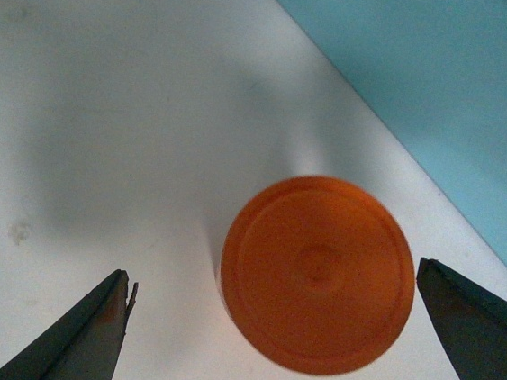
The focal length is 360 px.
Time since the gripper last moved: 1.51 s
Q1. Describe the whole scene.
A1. A round orange object with a raised rim and a small darker mark in its middle is seen from above on a pale, slightly stained surface. Dark gripper fingers reach in from the lower left and lower right. A light blue area fills the upper right corner.

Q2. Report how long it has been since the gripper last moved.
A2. It has been 1.51 s since the gripper last moved.

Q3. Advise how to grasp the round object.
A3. Line up the fingers on opposite sides of its rim and close them gently.

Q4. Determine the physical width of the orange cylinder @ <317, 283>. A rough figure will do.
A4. I'd put it at 5 centimeters.

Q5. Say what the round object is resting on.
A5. A pale, whitish surface

